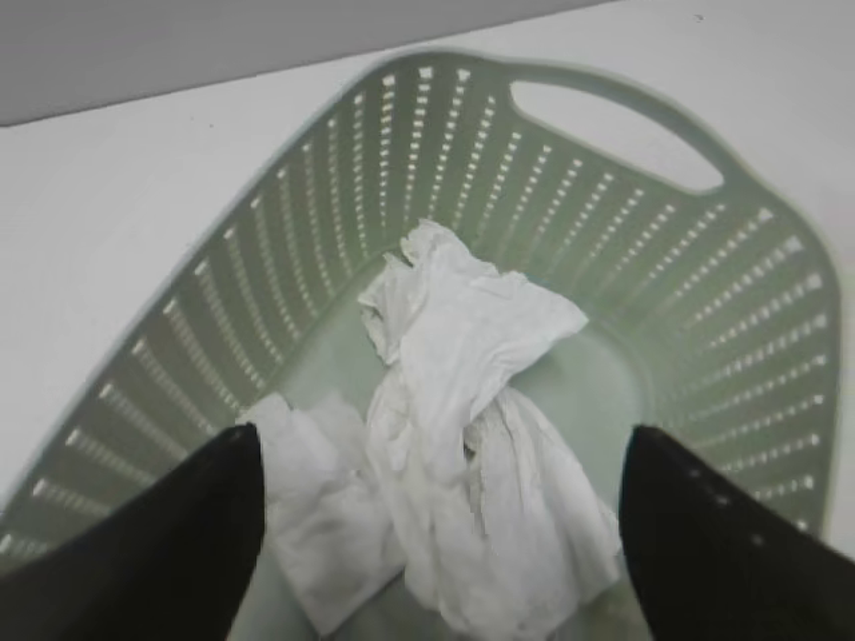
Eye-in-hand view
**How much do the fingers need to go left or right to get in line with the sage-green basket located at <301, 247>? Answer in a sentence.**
With respect to the gripper tips, the lateral displacement of the sage-green basket located at <301, 247> is 0.046 m left.

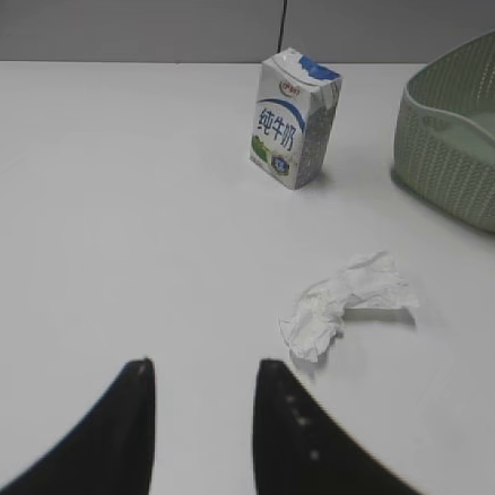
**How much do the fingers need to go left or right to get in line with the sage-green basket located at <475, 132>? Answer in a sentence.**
With respect to the gripper tips, the lateral displacement of the sage-green basket located at <475, 132> is 0.213 m right.

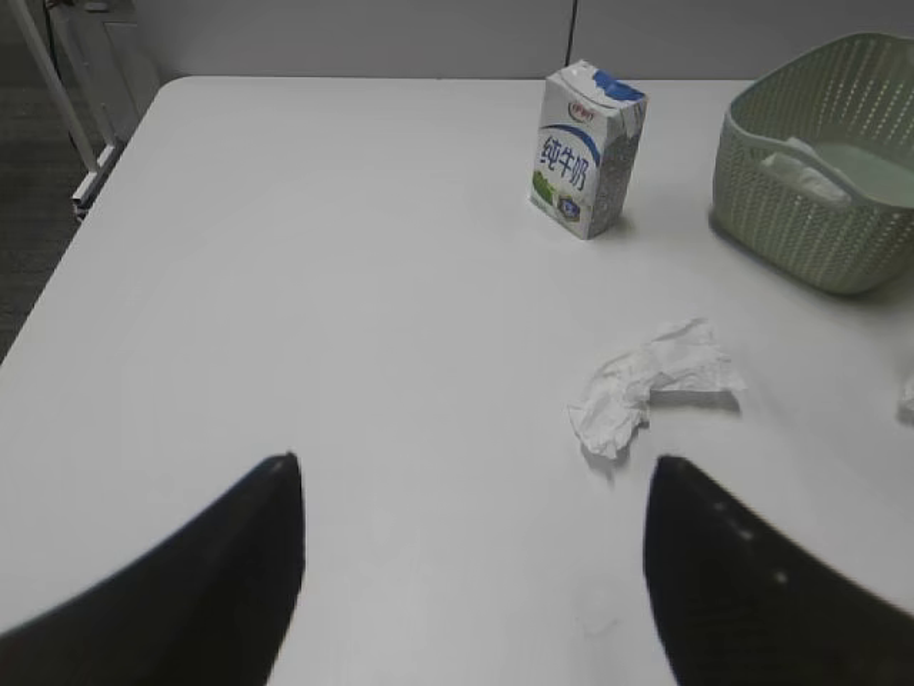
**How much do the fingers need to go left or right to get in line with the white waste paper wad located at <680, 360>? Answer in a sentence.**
With respect to the gripper tips, the lateral displacement of the white waste paper wad located at <680, 360> is 0.130 m right.

